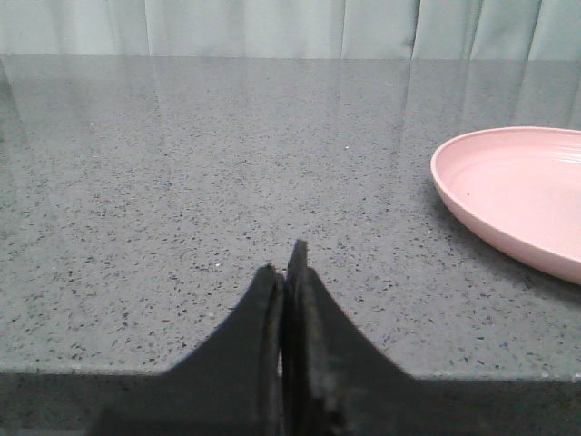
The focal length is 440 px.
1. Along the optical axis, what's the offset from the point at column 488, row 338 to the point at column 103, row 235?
~7.3 cm
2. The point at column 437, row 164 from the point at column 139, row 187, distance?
~21.0 cm
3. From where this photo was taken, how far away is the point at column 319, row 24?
~72.3 cm
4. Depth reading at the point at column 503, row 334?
~19.8 cm
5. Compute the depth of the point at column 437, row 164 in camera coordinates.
~30.0 cm
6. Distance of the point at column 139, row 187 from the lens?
~32.5 cm
